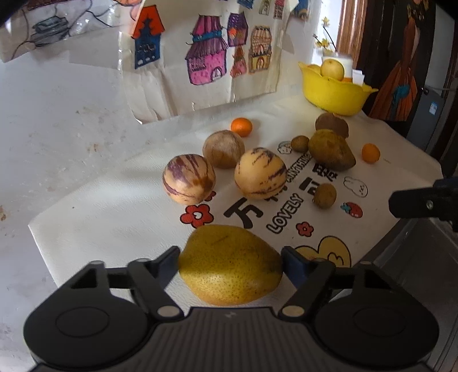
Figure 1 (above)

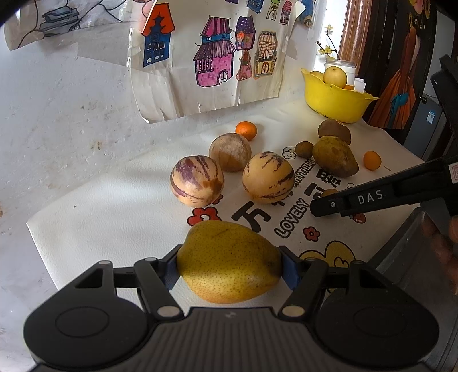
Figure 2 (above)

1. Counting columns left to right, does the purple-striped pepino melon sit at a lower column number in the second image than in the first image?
no
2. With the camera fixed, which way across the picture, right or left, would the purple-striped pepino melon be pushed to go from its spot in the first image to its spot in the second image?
right
